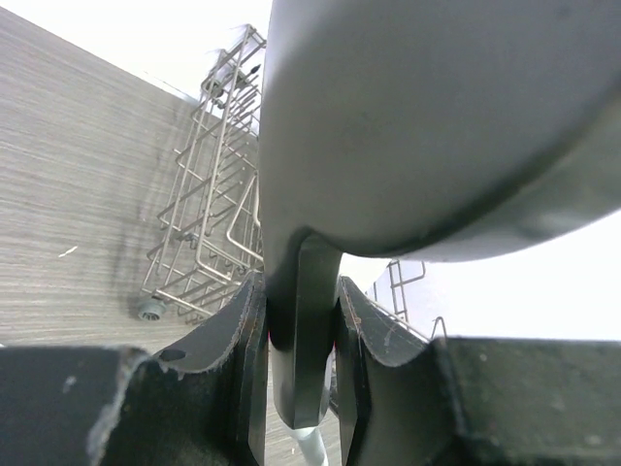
What's the depth of the surface at (107,265) in this frame (cm)?

45.8

nearer the camera? the surface at (324,370) or the surface at (93,144)

surface at (324,370)

The surface at (41,71) is less than 30 cm from camera, true?

no

